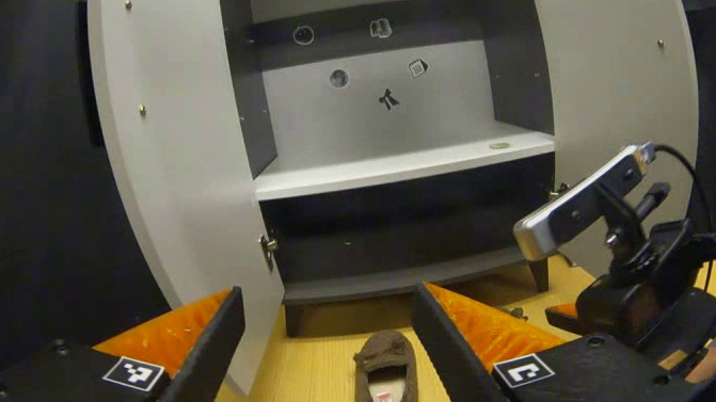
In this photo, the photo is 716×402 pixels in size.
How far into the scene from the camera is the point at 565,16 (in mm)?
318

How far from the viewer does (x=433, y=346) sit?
12.5 centimetres

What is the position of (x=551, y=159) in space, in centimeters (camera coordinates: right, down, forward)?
(29.8, -5.9, 46.3)

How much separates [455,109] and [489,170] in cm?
16.9

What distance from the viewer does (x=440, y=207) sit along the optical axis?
73.7 centimetres

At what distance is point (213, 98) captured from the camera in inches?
14.22

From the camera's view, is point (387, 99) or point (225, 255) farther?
point (387, 99)

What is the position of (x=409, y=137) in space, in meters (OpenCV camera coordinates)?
(0.110, -0.151, 0.704)

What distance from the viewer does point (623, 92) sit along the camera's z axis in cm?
27.0

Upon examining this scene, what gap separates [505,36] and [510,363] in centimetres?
60.7

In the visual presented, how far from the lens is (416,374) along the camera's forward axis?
44.3cm

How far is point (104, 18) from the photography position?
151mm

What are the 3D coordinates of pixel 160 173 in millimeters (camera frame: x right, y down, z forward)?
(-159, -19, 242)

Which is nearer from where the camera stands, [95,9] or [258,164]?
[95,9]

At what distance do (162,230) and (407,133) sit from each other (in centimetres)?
56.2

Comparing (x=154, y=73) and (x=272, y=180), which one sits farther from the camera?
(x=272, y=180)

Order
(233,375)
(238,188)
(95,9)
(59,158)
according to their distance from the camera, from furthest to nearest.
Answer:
(59,158) → (238,188) → (233,375) → (95,9)

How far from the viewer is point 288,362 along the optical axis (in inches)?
20.09

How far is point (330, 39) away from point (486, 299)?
0.64 metres

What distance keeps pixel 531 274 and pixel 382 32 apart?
630 mm

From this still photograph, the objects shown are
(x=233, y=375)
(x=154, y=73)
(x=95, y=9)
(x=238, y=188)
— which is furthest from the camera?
(x=238, y=188)

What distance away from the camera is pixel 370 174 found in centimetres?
44.9

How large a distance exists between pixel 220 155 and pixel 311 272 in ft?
0.98
